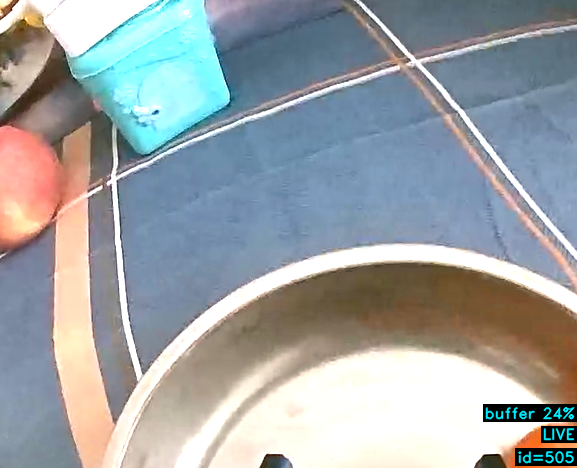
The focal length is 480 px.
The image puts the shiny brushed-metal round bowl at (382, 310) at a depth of 18.5 centimetres.
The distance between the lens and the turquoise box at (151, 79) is 25.9 centimetres.
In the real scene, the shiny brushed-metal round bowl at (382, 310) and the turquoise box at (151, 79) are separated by 18.5 centimetres, point to point.
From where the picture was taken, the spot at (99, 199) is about 28.2 centimetres away.
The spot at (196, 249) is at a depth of 23.6 centimetres.
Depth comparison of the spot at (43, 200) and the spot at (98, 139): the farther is the spot at (98, 139).
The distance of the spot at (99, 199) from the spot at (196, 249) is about 9.2 centimetres.
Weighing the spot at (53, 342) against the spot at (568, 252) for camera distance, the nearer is the spot at (568, 252).
